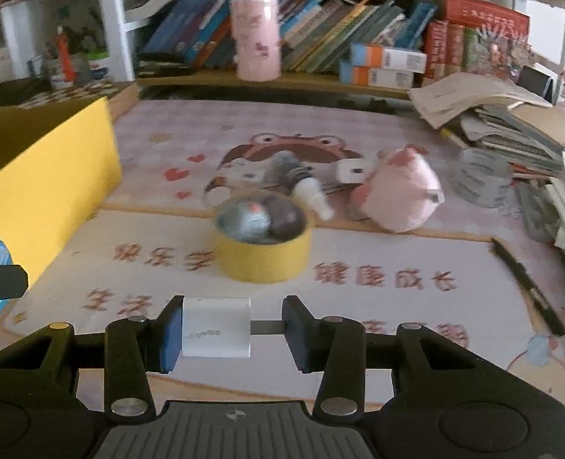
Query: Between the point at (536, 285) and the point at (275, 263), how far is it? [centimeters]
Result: 26.6 centimeters.
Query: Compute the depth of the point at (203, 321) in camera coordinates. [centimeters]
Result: 12.2 centimeters.
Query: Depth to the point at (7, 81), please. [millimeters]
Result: 696 millimeters.
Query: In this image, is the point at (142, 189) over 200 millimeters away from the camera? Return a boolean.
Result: True
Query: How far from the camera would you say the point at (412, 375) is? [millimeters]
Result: 68 millimeters.
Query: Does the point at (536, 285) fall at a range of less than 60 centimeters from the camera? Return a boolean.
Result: True
